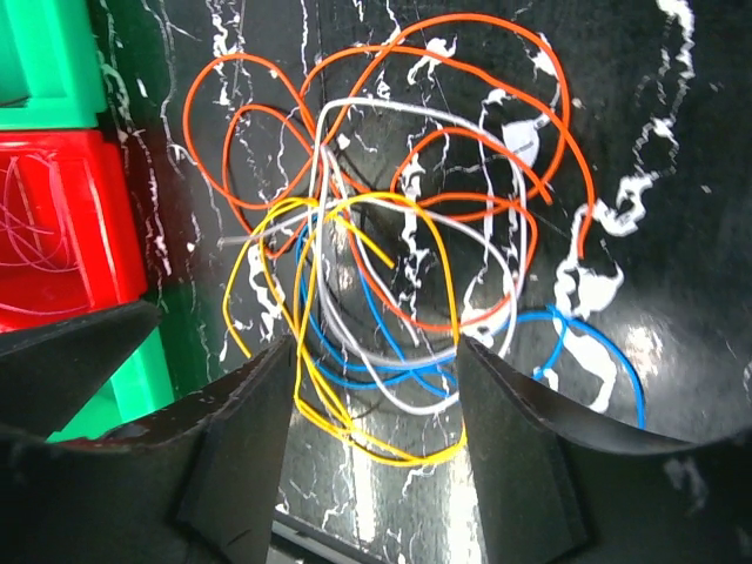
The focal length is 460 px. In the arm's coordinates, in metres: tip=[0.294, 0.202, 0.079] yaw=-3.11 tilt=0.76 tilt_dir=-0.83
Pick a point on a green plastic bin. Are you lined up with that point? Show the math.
Green plastic bin: pixel (51, 82)
Going straight down, the gripper lands at: (456, 289)
Gap right in the picture ≈ -0.212 m
Gap up in the picture ≈ 0.094 m
Picture right, in the arm's axes = (cos(yaw), sin(yaw)) = (cos(-3.11), sin(-3.11)) = (-1.000, -0.032)
Picture up, in the arm's axes = (-sin(yaw), cos(yaw)) = (0.032, -1.000)
Move = gap right × picture right + gap up × picture up = -0.212 × (-1.000, -0.032) + 0.094 × (0.032, -1.000) = (0.215, -0.087) m
Target = tip + move = (0.294, 0.202) + (0.215, -0.087) = (0.509, 0.115) m
Length of the move = √(0.215² + (-0.087)²) = 0.232 m
Lined up (within 0.02 m)? 0.232 ≥ 0.02, so no
